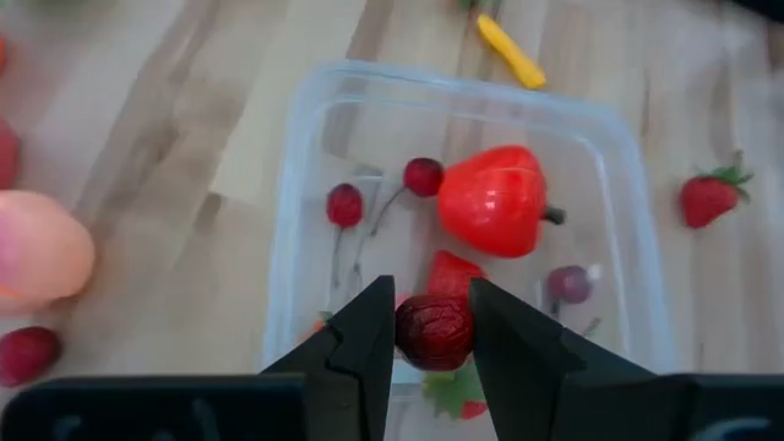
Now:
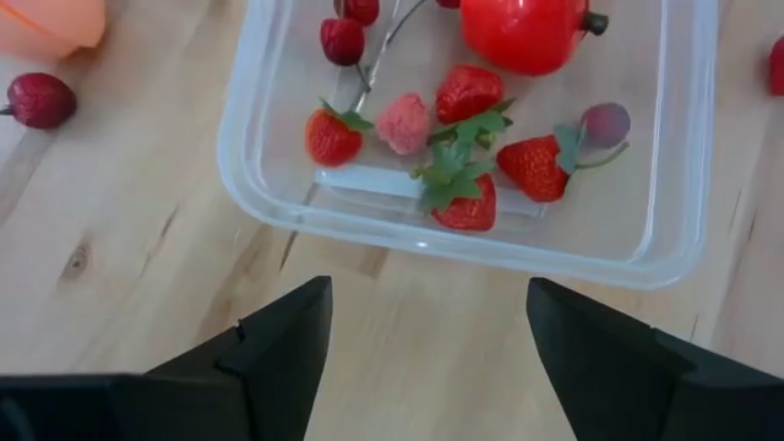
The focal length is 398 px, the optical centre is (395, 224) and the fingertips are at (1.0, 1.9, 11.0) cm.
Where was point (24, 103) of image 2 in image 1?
[6, 368]
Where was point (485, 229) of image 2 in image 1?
[477, 415]
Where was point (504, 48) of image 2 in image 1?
[479, 236]
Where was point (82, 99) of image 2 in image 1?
[68, 340]
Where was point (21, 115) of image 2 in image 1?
[1, 381]
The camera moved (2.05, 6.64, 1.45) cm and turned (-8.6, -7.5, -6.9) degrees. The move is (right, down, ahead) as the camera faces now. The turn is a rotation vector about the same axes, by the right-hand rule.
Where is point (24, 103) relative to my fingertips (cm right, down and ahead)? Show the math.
Match in image 1: (6, 368)
Lens distortion: small
Without the rotation = (6, 368) rotated by (8.6, 7.5, 6.9) degrees = (98, 254)
Disparity in y = 254 - 103 = 151 px
Pixels from centre = 254 - 224 = 30 px
Depth = (focal length * move down - pixels from centre * move ahead) / disparity = (398 * 6.64 - 30 * 1.45) / 151 = (2642.72 - 43.5) / 151 = 2599.22 / 151 = 17.2 cm
Right of the camera ≈ -16.2 cm
Down from the camera ≈ -5.3 cm
From the fingertips = (right, down, depth) - fingertips = (-16.2, -5.3, 17.2) - (1.0, 1.9, 11.0) = (-17.2, -7.2, 6.2) cm
Between the fingers? no
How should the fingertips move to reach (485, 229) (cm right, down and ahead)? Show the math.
Match in image 1: (477, 415)
Lens distortion: small
Without the rotation = (477, 415) rotated by (8.6, 7.5, 6.9) degrees = (507, 362)
Disparity in y = 362 - 229 = 133 px
Pixels from centre = 362 - 224 = 138 px
Depth = (focal length * move down - pixels from centre * move ahead) / disparity = (398 * 6.64 - 138 * 1.45) / 133 = (2642.72 - 200.1) / 133 = 2442.62 / 133 = 18.4 cm
Right of the camera = (x - centre x) * depth / focal length = (485 - 395) * 18.4 / 398 = 4.2 cm
Down from the camera = (y - centre y) * depth / focal length = (229 - 224) * 18.4 / 398 = 0.2 cm
From the fingertips = (right, down, depth) - fingertips = (4.2, 0.2, 18.4) - (1.0, 1.9, 11.0) = (3.2, -1.7, 7.4) cm
Between the fingers? no
